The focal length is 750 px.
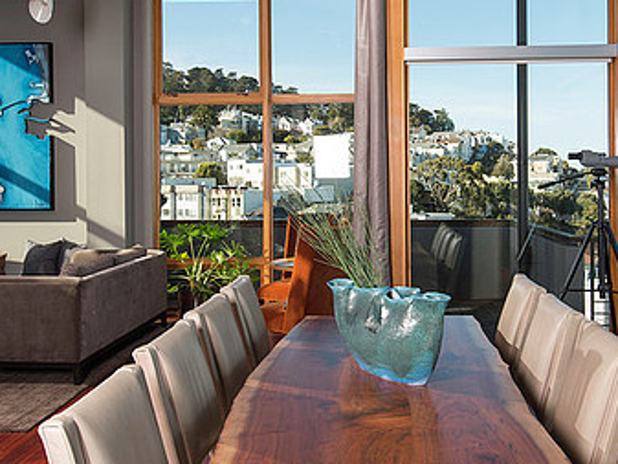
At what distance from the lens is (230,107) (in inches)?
297

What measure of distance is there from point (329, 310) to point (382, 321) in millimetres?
2668

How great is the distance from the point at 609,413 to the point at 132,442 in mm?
1117

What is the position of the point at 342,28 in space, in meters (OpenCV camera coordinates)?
(0.33, -2.02, 7.31)

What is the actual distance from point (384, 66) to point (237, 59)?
364 centimetres

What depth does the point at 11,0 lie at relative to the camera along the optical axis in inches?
305

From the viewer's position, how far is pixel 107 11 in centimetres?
735

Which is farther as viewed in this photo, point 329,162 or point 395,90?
point 329,162

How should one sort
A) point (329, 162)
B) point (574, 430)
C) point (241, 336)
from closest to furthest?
point (574, 430) → point (241, 336) → point (329, 162)

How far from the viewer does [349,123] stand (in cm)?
737

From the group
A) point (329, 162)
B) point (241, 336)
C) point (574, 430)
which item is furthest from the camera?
point (329, 162)

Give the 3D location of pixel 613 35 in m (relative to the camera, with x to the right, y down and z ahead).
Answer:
(1.66, -1.07, 3.92)

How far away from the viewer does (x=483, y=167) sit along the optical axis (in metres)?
4.26

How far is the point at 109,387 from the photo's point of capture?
5.37ft

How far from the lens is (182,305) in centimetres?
712

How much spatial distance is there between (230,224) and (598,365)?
19.6 feet

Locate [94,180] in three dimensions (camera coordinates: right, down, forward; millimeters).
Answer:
(-2094, -519, 7548)

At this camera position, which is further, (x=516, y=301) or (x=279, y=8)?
(x=279, y=8)

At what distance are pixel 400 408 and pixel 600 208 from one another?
6.22 ft

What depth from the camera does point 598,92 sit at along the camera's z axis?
4014 millimetres

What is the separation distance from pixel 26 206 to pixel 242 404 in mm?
6322

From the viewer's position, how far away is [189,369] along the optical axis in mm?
2163

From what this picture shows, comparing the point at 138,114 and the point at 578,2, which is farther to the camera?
the point at 138,114
